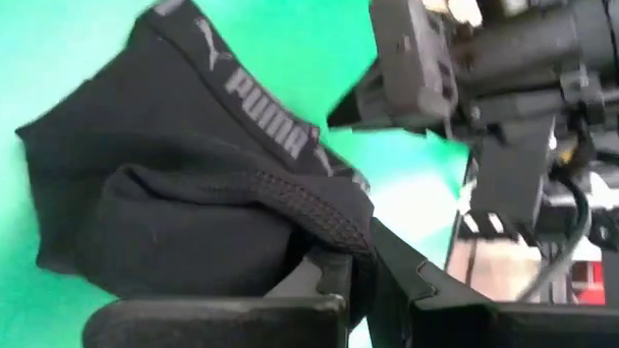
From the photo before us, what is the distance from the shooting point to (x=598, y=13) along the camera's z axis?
15.0 cm

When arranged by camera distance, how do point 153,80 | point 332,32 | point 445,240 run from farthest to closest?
point 445,240 → point 332,32 → point 153,80

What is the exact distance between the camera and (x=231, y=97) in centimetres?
22.3

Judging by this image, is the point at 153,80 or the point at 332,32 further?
the point at 332,32

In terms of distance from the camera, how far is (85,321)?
16.3 centimetres

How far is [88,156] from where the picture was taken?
162mm

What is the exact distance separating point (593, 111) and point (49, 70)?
273 mm

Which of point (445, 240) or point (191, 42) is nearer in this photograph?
point (191, 42)

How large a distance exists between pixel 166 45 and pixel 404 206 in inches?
10.80

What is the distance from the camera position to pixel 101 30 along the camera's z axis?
189mm

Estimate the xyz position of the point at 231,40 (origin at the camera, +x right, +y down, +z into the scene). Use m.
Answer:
(-0.058, -0.100, 0.247)

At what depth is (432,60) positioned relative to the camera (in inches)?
5.43

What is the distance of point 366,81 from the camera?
0.675ft

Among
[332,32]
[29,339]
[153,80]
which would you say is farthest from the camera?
[332,32]

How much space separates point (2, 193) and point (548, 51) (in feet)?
0.87

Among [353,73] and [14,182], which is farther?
[353,73]

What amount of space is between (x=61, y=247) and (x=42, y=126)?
60 mm

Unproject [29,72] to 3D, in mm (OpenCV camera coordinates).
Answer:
(-140, -50, 165)

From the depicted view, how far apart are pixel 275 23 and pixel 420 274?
0.26 meters

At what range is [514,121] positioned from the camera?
17.4 cm

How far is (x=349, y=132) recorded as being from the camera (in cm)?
31.8

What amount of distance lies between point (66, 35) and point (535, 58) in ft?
0.80

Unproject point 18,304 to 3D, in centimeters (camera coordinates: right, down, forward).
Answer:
(-13.1, 5.9, 14.9)
